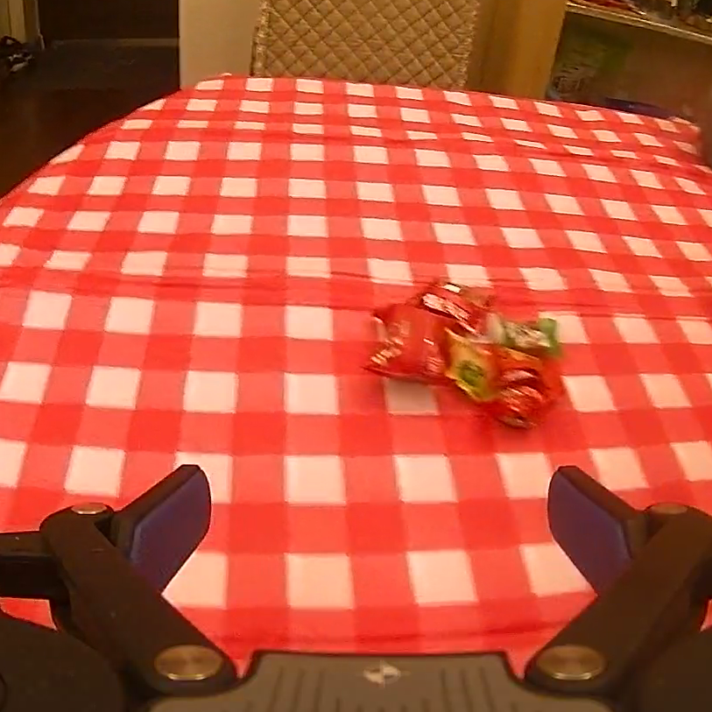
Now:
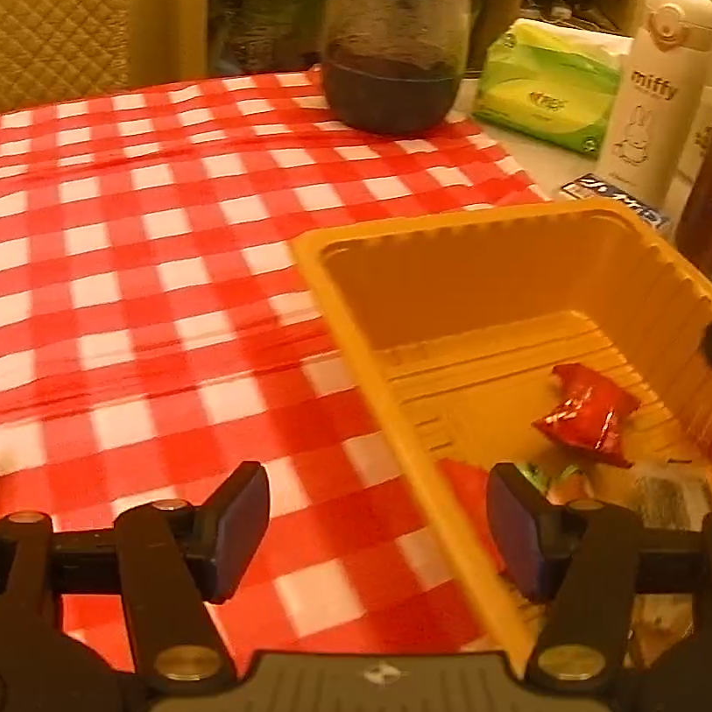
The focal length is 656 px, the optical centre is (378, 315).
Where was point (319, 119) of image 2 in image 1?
[695, 162]
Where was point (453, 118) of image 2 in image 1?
out of view
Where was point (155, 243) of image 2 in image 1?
[614, 221]
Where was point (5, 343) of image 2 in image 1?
[528, 259]
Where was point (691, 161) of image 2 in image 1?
out of view
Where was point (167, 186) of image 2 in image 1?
[610, 183]
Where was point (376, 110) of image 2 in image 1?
out of view
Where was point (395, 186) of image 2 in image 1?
out of view
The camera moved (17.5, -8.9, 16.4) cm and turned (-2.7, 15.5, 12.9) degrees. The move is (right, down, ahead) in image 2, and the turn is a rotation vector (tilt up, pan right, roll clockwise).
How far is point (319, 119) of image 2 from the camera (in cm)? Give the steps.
Match in image 1: (695, 162)
Lens distortion: too large to triangulate
Depth ≈ 56.7 cm
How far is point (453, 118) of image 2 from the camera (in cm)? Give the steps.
Match in image 1: out of view, so can't triangulate
Depth ≈ 60.0 cm
